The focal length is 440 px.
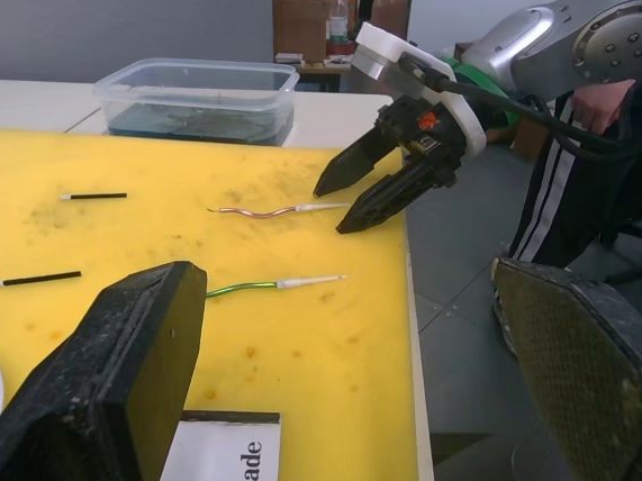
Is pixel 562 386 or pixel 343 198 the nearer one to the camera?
pixel 562 386

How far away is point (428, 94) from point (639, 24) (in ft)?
0.393

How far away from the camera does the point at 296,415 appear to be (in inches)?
7.92

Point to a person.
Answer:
[578,192]

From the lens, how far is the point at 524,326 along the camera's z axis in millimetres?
89

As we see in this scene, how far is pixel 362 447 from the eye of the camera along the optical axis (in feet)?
0.623

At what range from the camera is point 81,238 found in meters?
0.303

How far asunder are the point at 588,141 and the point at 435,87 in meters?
0.106

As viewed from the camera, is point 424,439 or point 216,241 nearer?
point 424,439

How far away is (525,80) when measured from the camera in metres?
0.301

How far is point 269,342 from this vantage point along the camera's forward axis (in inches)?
9.23

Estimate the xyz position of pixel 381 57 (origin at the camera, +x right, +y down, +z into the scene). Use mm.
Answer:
(37, -110, 268)

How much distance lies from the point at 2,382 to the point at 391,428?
185 mm

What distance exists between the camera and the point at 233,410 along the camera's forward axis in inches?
7.95

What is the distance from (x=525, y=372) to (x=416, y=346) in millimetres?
160

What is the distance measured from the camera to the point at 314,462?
184 mm

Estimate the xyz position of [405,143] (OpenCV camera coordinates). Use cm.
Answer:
(5.8, -6.6, 30.6)

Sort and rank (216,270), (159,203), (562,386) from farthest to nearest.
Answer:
1. (159,203)
2. (216,270)
3. (562,386)
